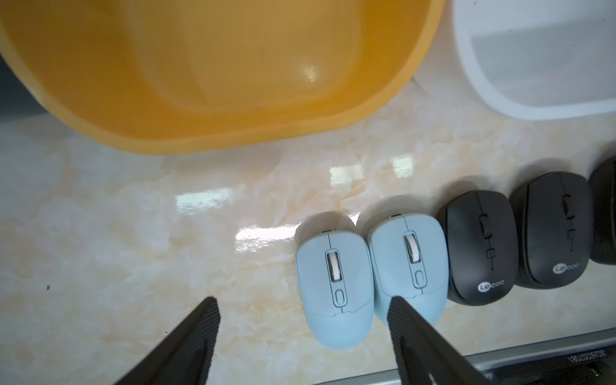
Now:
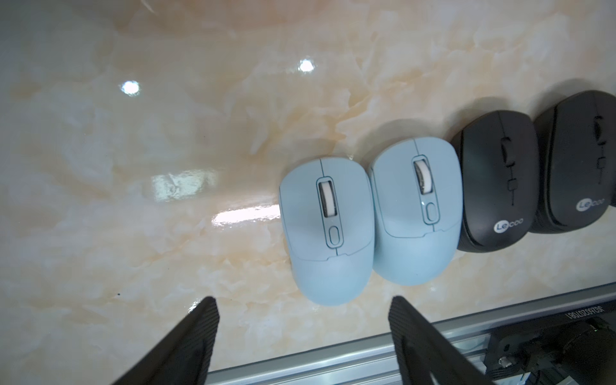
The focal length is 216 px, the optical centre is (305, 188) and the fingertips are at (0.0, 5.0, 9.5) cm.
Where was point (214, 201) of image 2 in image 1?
[243, 260]
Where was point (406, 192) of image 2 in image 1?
[398, 261]
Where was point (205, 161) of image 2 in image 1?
[238, 232]
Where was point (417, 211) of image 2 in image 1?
[408, 277]
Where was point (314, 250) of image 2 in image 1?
[324, 307]
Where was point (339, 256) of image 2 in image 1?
[344, 313]
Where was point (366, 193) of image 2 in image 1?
[365, 261]
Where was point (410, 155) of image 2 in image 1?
[401, 230]
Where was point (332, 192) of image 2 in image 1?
[338, 261]
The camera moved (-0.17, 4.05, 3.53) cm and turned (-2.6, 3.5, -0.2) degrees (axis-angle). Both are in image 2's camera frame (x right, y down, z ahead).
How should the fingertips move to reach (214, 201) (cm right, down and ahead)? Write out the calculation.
Match in image 1: (243, 260)
Lens distortion: small, but non-square pixels can throw off triangulation
Depth by eye ≈ 14.4 cm
Right of the camera = (x - centre x) × depth / focal length = (214 - 305) × 14.4 / 216 = -6.1 cm
Down from the camera = (y - centre y) × depth / focal length = (201 - 188) × 14.4 / 216 = 0.9 cm
From the fingertips = (right, down, depth) - fingertips = (-6.1, 0.9, 14.4) - (0.0, 5.0, 9.5) = (-6.1, -4.1, 4.9) cm
Between the fingers? no
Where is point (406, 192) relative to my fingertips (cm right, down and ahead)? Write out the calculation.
Match in image 1: (398, 261)
Lens distortion: small, but non-square pixels can throw off triangulation
Depth by eye ≈ 12.9 cm
Right of the camera = (x - centre x) × depth / focal length = (406 - 305) × 12.9 / 216 = 6.0 cm
Down from the camera = (y - centre y) × depth / focal length = (192 - 188) × 12.9 / 216 = 0.2 cm
From the fingertips = (right, down, depth) - fingertips = (6.0, 0.2, 12.9) - (0.0, 5.0, 9.5) = (6.0, -4.8, 3.4) cm
Between the fingers? no
